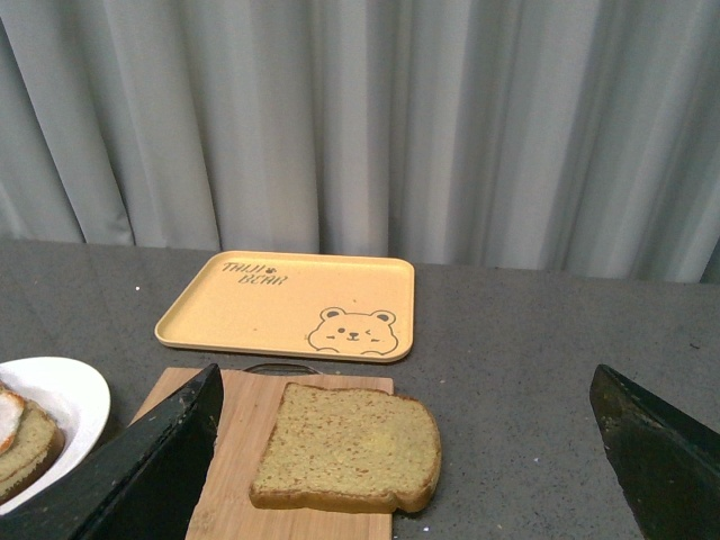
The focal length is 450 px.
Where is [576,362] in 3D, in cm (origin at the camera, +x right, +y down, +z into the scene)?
(24.7, 10.0, 51.0)

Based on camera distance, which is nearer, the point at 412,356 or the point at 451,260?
the point at 412,356

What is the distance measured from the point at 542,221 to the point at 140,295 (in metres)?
0.595

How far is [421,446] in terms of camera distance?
374 mm

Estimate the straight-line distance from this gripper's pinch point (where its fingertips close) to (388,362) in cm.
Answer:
41.8

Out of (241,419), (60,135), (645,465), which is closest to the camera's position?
(645,465)

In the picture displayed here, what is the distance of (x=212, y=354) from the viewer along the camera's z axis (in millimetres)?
524

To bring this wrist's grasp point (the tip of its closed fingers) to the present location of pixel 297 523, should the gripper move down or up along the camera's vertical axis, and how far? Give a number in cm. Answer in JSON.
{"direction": "down", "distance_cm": 16.4}

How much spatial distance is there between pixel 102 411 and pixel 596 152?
690 millimetres

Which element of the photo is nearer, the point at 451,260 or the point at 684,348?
the point at 684,348

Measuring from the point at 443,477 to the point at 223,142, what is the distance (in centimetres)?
54.2

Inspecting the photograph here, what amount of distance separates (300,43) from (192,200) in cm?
29.1

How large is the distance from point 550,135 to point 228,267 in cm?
50.5

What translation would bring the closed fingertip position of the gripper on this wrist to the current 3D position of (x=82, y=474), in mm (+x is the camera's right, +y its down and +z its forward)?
(-49, 7, -34)

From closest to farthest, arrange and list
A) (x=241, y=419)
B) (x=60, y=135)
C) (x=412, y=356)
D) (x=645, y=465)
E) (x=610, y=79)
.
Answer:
(x=645, y=465) → (x=241, y=419) → (x=412, y=356) → (x=610, y=79) → (x=60, y=135)

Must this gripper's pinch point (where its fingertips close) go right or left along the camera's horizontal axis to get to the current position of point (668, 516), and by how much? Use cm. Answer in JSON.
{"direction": "right", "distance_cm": 4.6}

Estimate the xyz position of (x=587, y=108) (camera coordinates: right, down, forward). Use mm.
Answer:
(303, -223, 592)

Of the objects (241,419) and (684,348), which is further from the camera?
(684,348)

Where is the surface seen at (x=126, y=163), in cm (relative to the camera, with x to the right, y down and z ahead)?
(-36.4, -17.5, 69.3)

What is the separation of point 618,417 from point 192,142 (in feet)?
2.243

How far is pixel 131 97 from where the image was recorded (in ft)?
1.986

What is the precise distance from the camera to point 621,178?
2.055 feet

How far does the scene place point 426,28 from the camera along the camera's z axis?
57.3 cm

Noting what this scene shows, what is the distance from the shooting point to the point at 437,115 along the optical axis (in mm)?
617

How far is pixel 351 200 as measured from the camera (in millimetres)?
685

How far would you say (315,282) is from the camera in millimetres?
659

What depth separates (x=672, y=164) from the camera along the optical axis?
61.0 centimetres
